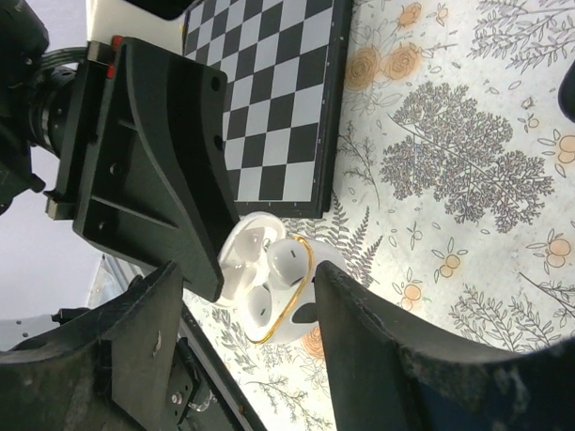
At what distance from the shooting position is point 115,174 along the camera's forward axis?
19.2cm

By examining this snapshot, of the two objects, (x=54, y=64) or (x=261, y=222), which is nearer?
(x=261, y=222)

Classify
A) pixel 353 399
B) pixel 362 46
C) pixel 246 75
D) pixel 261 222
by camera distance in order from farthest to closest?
1. pixel 246 75
2. pixel 362 46
3. pixel 261 222
4. pixel 353 399

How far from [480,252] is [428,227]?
0.129 ft

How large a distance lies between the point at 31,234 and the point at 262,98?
0.51 meters

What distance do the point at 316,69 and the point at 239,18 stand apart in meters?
0.17

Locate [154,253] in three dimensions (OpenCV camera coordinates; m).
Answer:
(-0.064, 0.019, 0.190)

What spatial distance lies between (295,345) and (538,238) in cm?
21.5

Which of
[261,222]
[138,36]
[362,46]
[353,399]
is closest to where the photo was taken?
[353,399]

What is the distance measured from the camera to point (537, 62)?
26.7 centimetres

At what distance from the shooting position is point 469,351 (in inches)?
2.76

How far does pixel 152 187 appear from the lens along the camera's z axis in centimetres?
18.9

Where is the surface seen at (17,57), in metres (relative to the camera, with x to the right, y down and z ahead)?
(-0.147, -0.086, 0.207)

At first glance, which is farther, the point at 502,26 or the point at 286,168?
the point at 286,168

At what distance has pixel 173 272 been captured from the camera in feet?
0.43

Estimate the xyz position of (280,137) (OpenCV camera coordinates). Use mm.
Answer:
(-8, -76, 401)

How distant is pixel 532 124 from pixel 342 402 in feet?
0.76

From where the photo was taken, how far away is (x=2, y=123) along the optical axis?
0.747 ft

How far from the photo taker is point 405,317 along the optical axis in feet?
0.31

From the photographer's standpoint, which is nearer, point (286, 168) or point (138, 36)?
point (138, 36)

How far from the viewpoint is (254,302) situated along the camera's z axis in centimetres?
17.4

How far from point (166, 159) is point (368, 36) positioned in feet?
0.85

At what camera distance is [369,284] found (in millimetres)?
329
